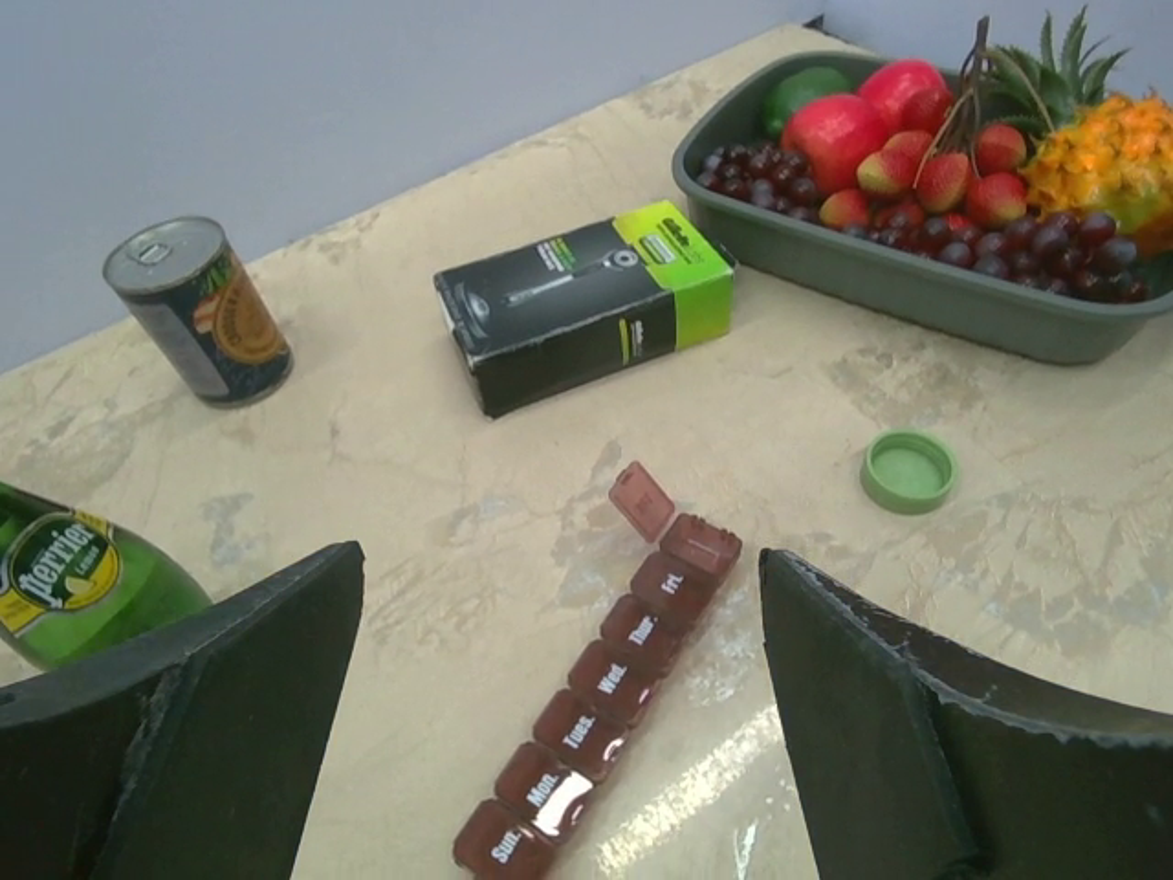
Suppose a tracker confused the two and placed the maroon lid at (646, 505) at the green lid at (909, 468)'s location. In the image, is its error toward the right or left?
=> right
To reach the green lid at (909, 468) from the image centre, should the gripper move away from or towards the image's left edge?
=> away from
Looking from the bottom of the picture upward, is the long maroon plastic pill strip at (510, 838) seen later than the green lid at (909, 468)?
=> no
